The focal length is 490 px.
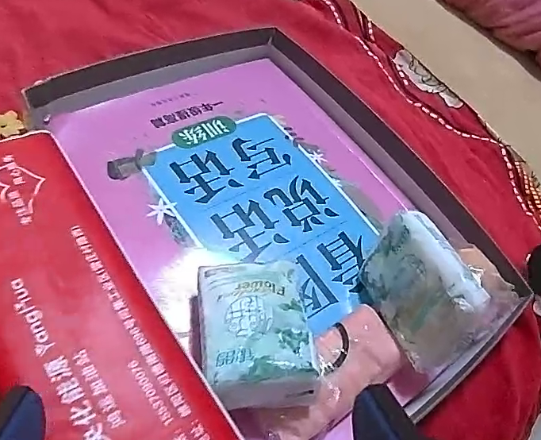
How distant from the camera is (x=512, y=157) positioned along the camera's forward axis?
1.349 ft

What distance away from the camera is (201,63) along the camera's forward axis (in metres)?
0.378

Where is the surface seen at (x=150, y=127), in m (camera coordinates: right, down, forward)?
(-0.083, -0.066, 0.333)

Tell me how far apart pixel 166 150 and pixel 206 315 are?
0.461 ft

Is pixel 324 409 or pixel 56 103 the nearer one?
pixel 324 409

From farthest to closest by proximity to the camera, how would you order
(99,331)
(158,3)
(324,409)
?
(158,3) → (324,409) → (99,331)

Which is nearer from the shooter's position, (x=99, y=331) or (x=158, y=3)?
(x=99, y=331)

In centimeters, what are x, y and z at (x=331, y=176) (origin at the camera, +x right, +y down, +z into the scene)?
(4.4, -3.1, 35.0)

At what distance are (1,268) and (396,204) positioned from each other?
27.3 centimetres

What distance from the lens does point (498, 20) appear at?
0.588 m

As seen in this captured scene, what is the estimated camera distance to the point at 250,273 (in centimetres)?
24.7

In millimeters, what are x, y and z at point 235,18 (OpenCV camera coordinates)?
(-28, -194, 441)

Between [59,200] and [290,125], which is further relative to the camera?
[290,125]

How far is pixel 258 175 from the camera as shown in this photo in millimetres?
331

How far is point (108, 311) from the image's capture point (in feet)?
0.547

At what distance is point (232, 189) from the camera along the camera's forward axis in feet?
1.045

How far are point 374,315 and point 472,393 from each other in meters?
0.089

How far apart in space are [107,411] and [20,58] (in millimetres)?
334

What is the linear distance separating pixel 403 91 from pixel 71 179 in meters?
0.340

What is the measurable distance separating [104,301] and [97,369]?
0.027 m

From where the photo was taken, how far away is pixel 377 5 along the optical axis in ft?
1.902

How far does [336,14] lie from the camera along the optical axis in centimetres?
48.8

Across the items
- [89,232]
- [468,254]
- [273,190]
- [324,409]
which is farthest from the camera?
[273,190]
